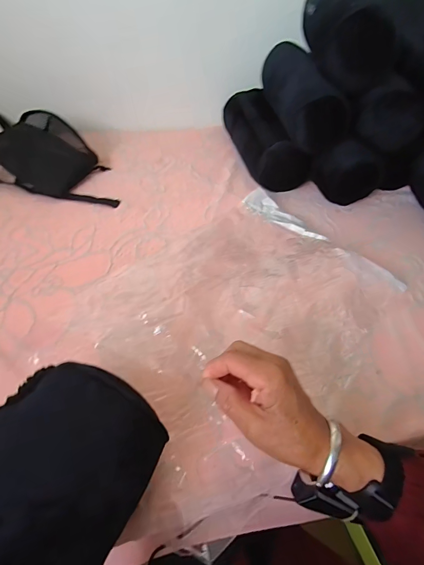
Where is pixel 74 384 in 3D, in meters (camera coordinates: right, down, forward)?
(-0.112, 0.083, 0.271)

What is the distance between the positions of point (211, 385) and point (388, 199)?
0.61 meters

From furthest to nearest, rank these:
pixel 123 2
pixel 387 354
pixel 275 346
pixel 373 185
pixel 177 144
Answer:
pixel 123 2 > pixel 177 144 > pixel 373 185 > pixel 387 354 > pixel 275 346

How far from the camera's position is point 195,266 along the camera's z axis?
1.446ft

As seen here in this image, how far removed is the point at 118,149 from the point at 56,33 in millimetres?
415

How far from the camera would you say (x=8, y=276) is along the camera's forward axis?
1.584 ft

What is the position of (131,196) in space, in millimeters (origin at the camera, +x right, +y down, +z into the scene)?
(-155, -166, 640)

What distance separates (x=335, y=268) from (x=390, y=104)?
0.32 meters

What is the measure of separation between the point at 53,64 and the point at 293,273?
902 mm

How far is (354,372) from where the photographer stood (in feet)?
1.32

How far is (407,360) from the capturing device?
439 millimetres

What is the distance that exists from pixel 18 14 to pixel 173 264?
2.809 ft

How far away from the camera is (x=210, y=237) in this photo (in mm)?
523

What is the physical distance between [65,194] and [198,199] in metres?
0.25

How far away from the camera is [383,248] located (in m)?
0.60

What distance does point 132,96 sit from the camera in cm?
101.6

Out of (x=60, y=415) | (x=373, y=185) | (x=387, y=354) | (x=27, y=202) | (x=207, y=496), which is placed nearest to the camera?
(x=60, y=415)

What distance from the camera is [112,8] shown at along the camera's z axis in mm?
906

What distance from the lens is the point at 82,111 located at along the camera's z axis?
97.1cm

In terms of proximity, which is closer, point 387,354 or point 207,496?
point 207,496

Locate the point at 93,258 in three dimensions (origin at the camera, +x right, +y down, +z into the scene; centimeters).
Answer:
(-18.8, -3.9, 52.6)

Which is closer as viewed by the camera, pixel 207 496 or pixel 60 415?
pixel 60 415

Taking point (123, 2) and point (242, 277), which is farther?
point (123, 2)
